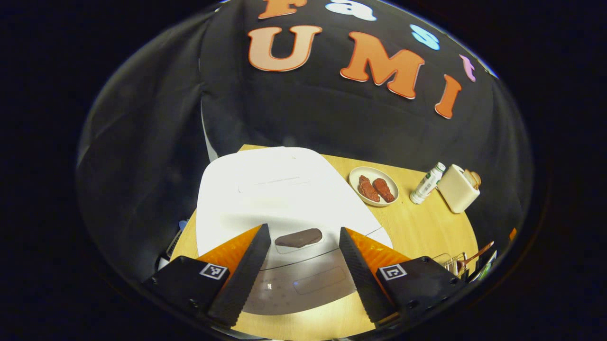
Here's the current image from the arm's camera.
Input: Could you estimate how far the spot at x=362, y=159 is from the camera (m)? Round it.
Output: It's 0.70m away.
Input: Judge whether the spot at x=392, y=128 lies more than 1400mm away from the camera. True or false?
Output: false
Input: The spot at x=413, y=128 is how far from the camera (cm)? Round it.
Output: That's 52cm.
